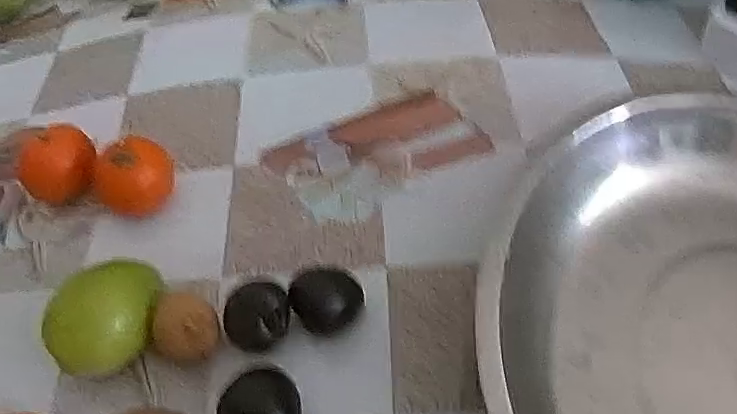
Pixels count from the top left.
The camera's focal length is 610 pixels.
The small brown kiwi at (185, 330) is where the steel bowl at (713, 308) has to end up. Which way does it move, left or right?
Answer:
left
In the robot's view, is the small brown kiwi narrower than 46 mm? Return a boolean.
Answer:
true
